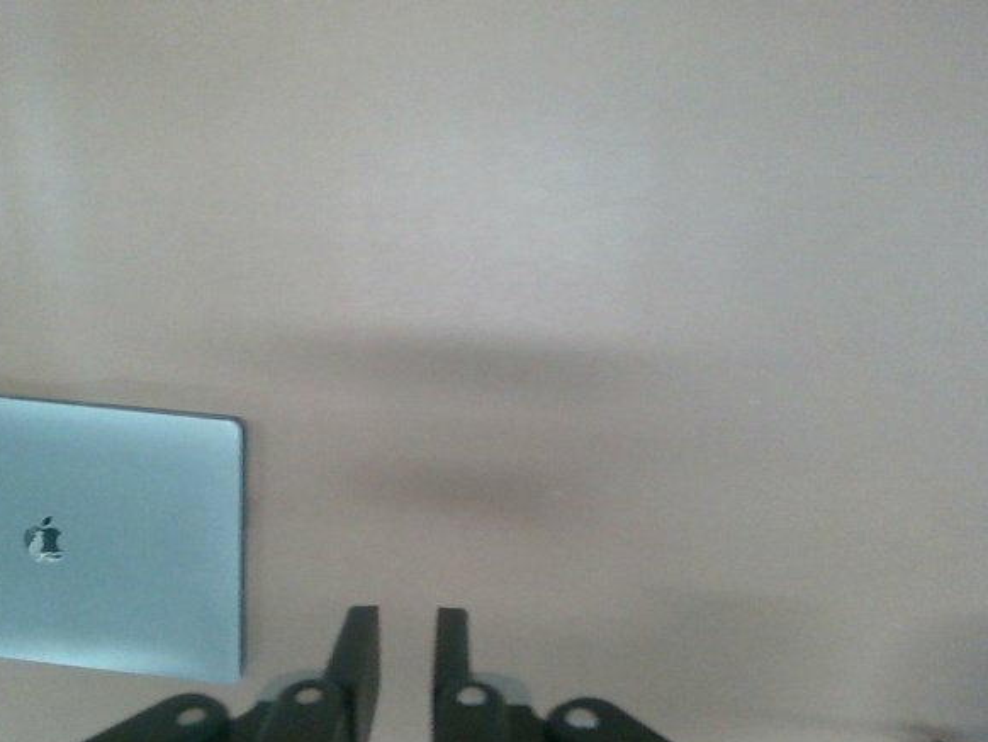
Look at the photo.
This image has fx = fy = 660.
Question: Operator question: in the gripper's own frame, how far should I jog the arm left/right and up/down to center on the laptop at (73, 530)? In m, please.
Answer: 0.271 meters to the left, then 0.068 meters down.

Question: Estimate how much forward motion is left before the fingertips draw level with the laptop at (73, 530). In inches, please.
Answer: Around 12.7 inches.

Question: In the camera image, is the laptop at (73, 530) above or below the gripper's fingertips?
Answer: Above.

